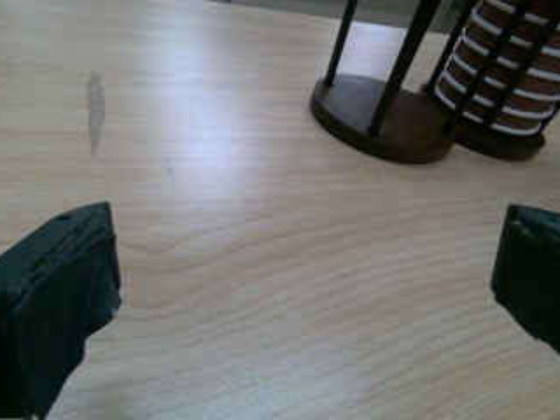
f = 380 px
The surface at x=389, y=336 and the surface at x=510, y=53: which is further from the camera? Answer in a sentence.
Between the surface at x=389, y=336 and the surface at x=510, y=53, the greater distance from the camera belongs to the surface at x=510, y=53.
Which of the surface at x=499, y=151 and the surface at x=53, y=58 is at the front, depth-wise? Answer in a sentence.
Comparing the surface at x=499, y=151 with the surface at x=53, y=58, the nearer to the camera is the surface at x=53, y=58.
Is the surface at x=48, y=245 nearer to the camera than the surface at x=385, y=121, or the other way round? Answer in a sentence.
In this photo, of the surface at x=385, y=121 and the surface at x=48, y=245, the one closer to the camera is the surface at x=48, y=245.
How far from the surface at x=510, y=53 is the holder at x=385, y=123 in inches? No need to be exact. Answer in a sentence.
The holder at x=385, y=123 and the surface at x=510, y=53 sit about 4 inches from each other.
